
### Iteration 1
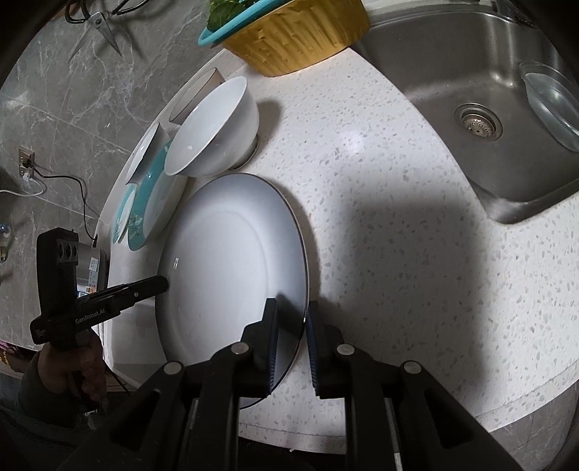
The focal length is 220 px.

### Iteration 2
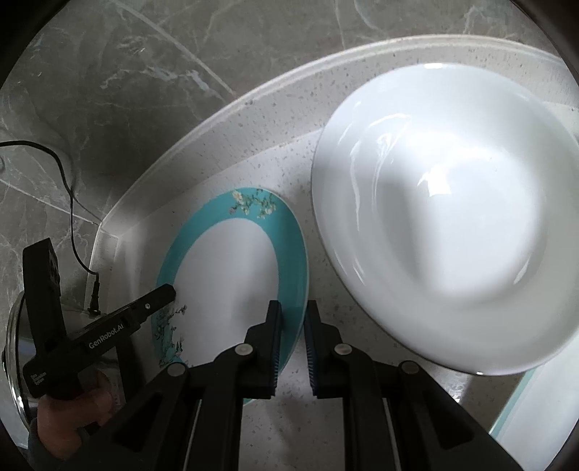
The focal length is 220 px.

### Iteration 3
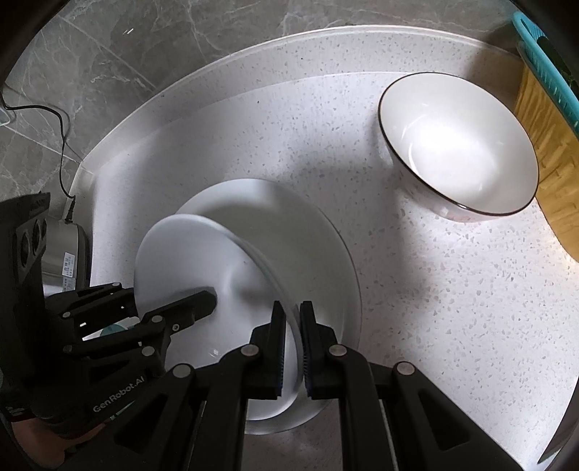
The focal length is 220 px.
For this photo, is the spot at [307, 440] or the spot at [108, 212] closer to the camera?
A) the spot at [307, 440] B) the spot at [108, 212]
A

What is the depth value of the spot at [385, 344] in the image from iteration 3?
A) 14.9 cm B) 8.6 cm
A

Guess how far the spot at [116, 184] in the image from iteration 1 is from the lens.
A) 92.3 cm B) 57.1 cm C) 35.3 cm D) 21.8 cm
B

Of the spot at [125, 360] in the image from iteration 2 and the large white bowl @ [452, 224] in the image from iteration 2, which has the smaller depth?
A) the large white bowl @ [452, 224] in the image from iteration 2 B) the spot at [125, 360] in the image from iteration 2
A

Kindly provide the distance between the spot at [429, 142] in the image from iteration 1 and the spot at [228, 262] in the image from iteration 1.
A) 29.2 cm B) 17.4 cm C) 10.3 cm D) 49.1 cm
B

